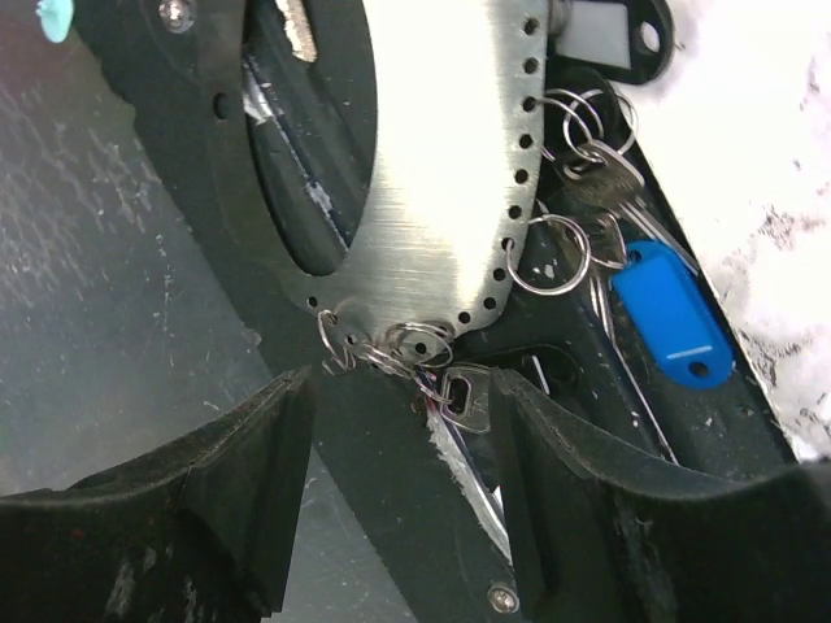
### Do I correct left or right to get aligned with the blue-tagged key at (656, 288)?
right

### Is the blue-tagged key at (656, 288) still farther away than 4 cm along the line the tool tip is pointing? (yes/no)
no

